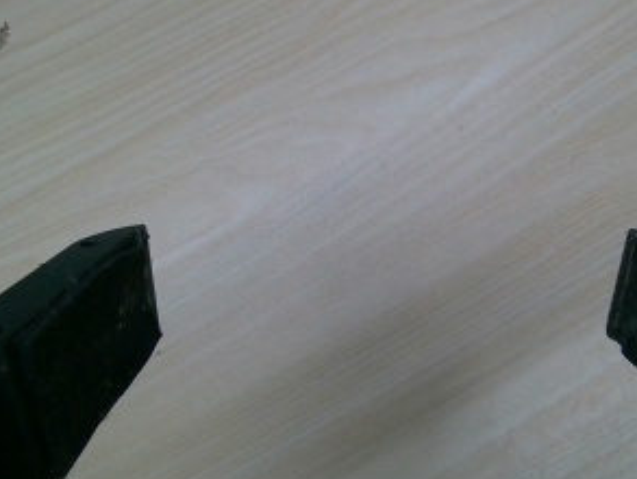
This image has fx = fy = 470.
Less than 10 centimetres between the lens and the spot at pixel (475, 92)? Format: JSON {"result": false}
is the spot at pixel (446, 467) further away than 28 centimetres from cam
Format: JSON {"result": false}
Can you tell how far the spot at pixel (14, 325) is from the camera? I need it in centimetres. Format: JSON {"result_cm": 6.5}
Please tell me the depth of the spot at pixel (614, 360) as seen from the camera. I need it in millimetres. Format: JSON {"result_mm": 159}
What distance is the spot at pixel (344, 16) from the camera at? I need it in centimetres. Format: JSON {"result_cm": 21.8}
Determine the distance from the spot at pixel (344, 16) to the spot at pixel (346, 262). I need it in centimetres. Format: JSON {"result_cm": 11.7}
